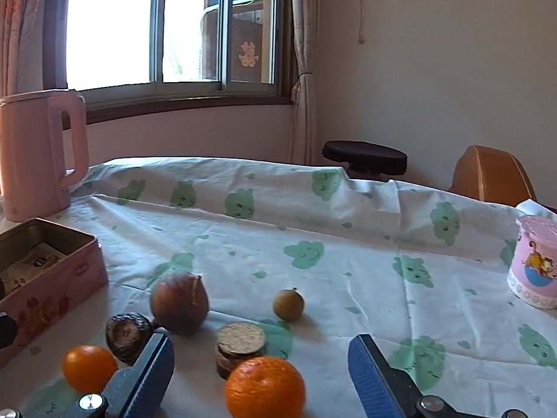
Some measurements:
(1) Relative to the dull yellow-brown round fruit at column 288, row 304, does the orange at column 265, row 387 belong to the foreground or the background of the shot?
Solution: the foreground
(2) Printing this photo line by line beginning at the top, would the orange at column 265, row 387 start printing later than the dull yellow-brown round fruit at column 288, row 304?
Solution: yes
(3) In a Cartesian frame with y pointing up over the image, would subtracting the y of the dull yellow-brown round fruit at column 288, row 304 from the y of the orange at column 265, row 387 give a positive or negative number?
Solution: negative
